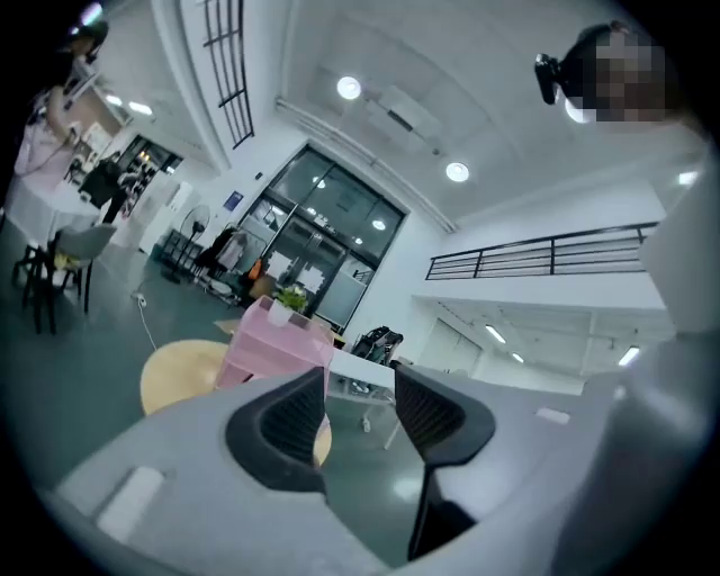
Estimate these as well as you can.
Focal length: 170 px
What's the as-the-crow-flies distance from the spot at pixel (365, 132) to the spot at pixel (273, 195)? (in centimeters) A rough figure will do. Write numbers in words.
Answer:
two hundred seventy-two centimetres
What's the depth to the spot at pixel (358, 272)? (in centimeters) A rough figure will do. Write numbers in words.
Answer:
four hundred thirty-nine centimetres
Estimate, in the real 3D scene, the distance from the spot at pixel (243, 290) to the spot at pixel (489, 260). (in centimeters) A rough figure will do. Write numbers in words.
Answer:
five hundred twenty-four centimetres
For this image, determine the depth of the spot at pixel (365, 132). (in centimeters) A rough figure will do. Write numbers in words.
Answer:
three hundred thirty-two centimetres
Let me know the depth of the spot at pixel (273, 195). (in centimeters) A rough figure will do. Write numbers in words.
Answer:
three hundred fifty-six centimetres
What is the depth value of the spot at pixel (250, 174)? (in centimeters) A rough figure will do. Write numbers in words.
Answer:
three hundred ten centimetres
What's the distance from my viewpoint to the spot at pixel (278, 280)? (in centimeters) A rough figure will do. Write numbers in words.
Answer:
three hundred sixty-six centimetres
